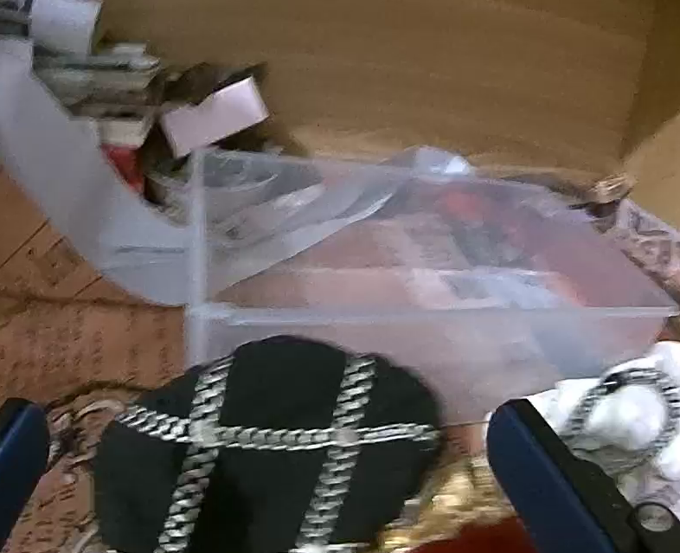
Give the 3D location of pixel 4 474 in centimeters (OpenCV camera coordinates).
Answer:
(-5.9, 3.7, 7.7)

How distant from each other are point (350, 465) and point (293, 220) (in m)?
0.241

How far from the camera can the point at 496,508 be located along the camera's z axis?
0.528 ft

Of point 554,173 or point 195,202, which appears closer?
point 195,202

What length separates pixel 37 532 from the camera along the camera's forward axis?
6.29 inches

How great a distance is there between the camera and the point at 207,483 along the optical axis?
15.1cm

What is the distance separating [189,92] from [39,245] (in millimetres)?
166

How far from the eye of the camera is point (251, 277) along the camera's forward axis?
33.8 centimetres

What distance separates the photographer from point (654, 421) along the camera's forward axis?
207 mm

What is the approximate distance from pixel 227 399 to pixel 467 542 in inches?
3.62

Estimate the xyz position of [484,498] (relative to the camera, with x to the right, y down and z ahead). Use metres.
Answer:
(0.050, 0.074, 0.163)

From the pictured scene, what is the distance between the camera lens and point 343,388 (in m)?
0.182

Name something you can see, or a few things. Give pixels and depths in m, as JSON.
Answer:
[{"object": "black chained pouch", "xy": [267, 472], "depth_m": 0.156}]

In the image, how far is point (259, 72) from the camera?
387 mm

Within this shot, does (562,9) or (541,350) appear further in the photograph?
(562,9)

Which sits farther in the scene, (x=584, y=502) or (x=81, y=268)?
(x=81, y=268)

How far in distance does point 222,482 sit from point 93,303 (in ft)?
0.557

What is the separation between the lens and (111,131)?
0.316 meters
